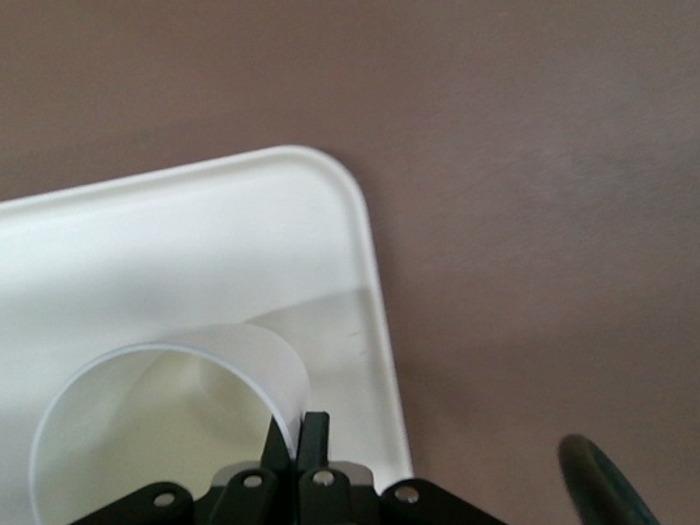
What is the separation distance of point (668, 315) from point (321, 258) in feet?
0.50

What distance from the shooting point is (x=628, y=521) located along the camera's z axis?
0.17 metres

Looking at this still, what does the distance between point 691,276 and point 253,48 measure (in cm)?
21.6

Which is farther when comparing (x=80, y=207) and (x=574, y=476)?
(x=80, y=207)

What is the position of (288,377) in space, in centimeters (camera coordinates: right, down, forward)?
(-2.2, 4.1, 17.8)

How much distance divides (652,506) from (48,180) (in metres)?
0.31

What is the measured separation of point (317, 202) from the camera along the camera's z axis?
22.1cm

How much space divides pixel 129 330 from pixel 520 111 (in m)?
0.20

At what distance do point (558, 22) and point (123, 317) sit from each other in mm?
234

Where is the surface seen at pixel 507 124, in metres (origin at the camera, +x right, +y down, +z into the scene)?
(0.069, -0.060, 0.221)

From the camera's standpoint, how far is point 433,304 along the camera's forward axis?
22.5 cm

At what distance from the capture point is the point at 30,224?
0.756ft

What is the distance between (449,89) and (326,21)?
62mm

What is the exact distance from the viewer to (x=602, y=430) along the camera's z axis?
0.736ft

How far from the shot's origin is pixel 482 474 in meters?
0.23

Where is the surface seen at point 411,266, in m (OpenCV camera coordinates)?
(0.027, 0.002, 0.225)

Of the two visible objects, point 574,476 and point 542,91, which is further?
point 542,91

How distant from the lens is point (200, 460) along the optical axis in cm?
19.9

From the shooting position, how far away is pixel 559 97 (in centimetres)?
21.9

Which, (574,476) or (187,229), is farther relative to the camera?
(187,229)

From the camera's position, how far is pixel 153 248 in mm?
227
